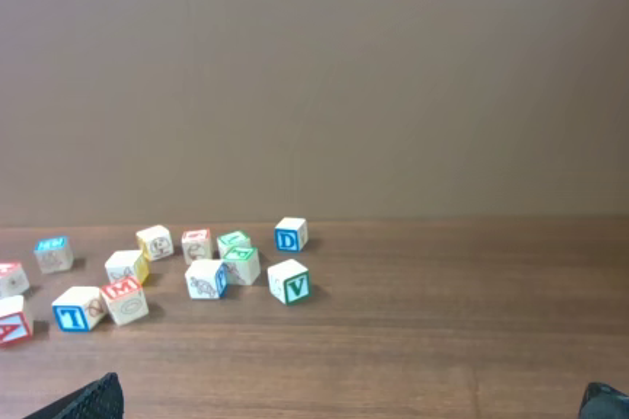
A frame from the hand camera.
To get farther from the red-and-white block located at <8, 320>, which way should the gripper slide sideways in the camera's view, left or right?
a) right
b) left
a
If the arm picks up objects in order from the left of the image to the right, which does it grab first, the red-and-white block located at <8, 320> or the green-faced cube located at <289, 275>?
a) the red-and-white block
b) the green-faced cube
a
